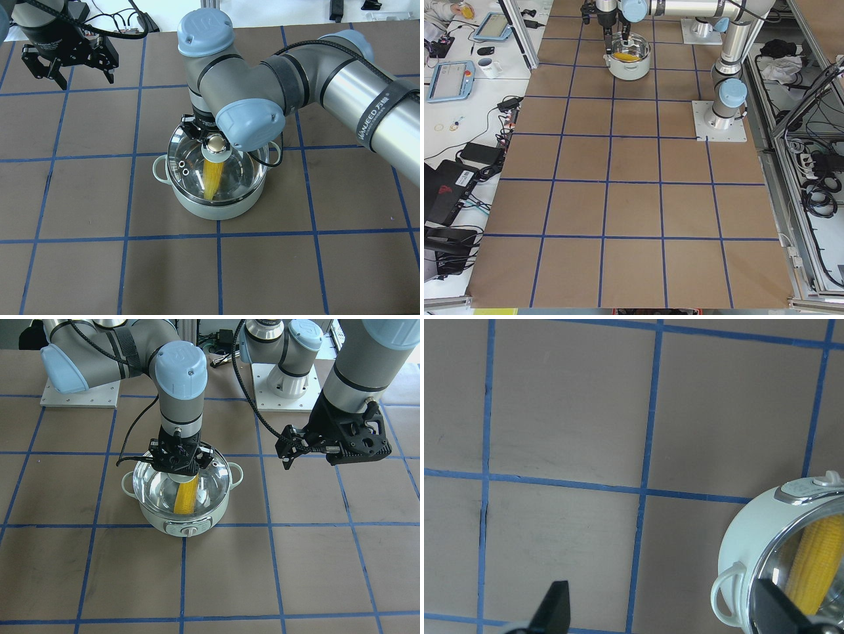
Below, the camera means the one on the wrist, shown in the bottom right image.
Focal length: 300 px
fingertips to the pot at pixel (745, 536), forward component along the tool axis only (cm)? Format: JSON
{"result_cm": 22.4}
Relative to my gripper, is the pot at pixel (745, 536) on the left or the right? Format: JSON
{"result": "right"}
